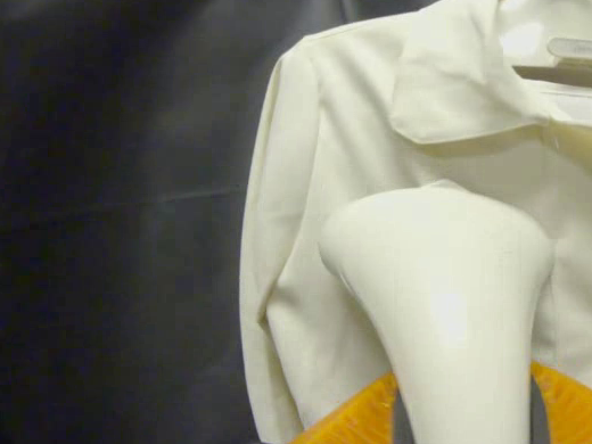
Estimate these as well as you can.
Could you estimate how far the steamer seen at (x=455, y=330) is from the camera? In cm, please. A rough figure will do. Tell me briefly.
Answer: Roughly 11cm from the viewpoint.
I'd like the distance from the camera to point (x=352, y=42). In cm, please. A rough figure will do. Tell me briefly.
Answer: I'd estimate 22cm.
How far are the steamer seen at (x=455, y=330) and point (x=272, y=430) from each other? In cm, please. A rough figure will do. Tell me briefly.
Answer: Around 22cm, point to point.
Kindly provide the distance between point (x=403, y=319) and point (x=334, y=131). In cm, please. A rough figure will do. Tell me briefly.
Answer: Around 13cm.
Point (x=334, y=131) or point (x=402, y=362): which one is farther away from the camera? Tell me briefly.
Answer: point (x=334, y=131)
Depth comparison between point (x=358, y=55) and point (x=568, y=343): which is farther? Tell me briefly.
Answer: The farther one is point (x=358, y=55).
